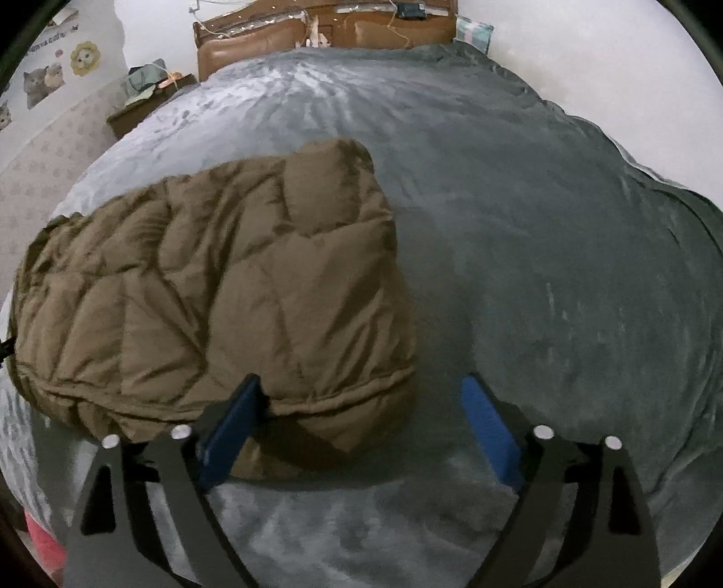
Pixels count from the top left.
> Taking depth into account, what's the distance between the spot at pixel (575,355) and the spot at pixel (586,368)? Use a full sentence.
As the crow flies, the spot at pixel (575,355) to the spot at pixel (586,368) is 18 mm.
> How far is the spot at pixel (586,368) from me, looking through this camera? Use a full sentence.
The picture puts the spot at pixel (586,368) at a depth of 184 mm.
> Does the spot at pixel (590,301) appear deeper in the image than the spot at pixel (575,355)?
Yes.
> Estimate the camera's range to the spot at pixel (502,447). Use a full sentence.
The spot at pixel (502,447) lies at roughly 72 mm from the camera.
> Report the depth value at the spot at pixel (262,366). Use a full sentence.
The spot at pixel (262,366) is at a depth of 119 mm.
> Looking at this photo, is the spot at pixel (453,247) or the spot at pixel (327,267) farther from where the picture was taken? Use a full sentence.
For the spot at pixel (453,247) versus the spot at pixel (327,267), the deeper object is the spot at pixel (453,247).
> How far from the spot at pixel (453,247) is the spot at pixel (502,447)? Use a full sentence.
The spot at pixel (502,447) and the spot at pixel (453,247) sit about 226 mm from each other.
